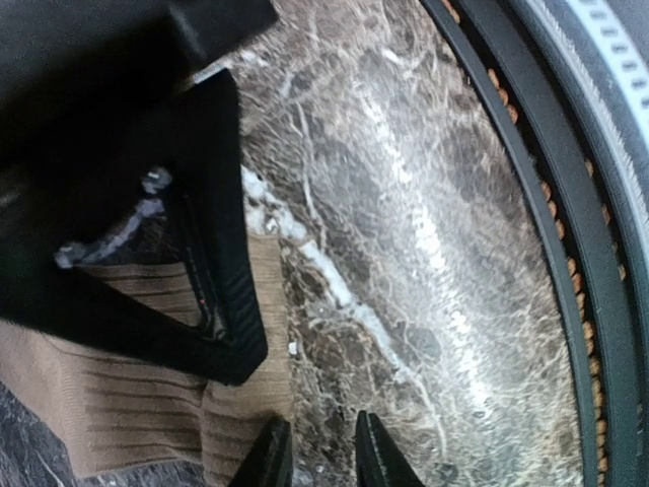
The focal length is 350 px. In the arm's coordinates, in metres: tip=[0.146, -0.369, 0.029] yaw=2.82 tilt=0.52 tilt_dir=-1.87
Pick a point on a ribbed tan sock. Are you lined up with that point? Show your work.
Ribbed tan sock: pixel (120, 411)
Where the gripper would land: (324, 408)
Error right in the image ≈ -0.071 m
Error up in the image ≈ -0.002 m
Image right, in the arm's axes = (cos(yaw), sin(yaw)) = (cos(2.82), sin(2.82)) = (-0.949, 0.316)
Image up, in the arm's axes = (-sin(yaw), cos(yaw)) = (-0.316, -0.949)
Move = error right × image right + error up × image up = -0.071 × (-0.949, 0.316) + (-0.002) × (-0.316, -0.949) = (0.068, -0.021) m
Goal = tip + move = (0.146, -0.369) + (0.068, -0.021) = (0.214, -0.390) m
Length of the move = √(0.068² + (-0.021)²) = 0.071 m
Lined up (within 0.02 m)? 0.071 ≥ 0.02, so no
